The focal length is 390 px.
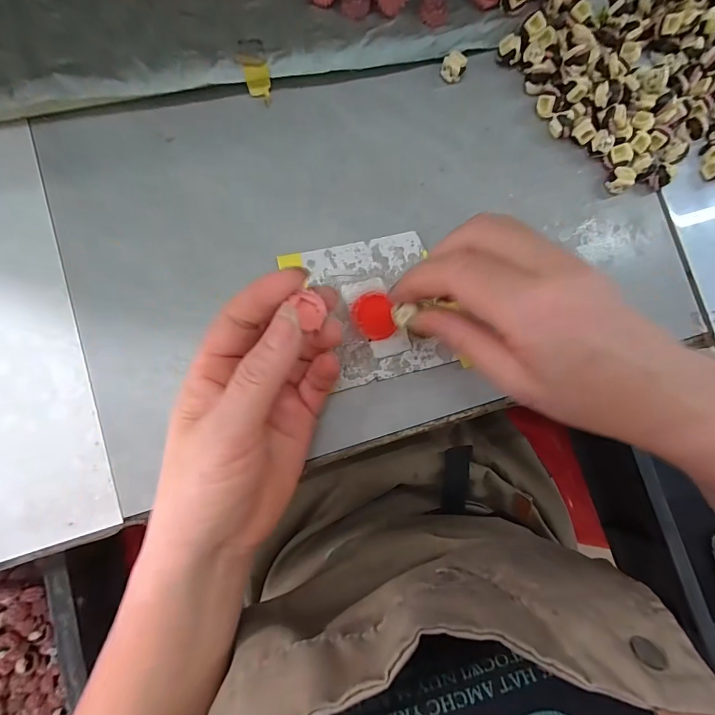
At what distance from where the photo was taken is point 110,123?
0.782 feet

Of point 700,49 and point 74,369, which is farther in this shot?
point 700,49

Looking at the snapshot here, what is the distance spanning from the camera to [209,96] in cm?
24.6

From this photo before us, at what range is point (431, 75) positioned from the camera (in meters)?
0.269

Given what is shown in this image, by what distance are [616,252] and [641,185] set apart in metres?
0.056

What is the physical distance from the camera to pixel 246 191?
24.8 cm

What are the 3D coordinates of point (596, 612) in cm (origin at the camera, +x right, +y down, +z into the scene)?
(11.2, 12.0, 18.2)

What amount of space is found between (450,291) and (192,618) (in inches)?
7.82

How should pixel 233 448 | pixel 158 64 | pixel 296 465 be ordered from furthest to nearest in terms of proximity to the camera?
pixel 158 64 → pixel 296 465 → pixel 233 448

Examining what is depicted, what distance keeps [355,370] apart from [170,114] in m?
0.200

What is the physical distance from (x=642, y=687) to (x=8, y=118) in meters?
0.413

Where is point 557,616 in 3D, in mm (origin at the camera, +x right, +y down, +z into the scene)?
(92, 119, 178)

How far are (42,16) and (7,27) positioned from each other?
0.066 ft

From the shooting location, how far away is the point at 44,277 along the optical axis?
22.5 cm

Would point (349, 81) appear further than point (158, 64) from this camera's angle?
Yes

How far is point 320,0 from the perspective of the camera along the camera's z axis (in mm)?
247

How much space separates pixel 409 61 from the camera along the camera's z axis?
0.862ft

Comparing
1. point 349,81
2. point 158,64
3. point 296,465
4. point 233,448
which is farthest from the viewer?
point 349,81

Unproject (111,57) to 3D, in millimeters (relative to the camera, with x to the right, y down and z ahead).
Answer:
(-145, -178, 229)

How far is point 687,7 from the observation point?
0.897 feet

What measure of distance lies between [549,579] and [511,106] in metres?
0.306

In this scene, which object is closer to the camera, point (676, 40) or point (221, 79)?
point (221, 79)

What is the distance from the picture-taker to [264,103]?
0.253 metres
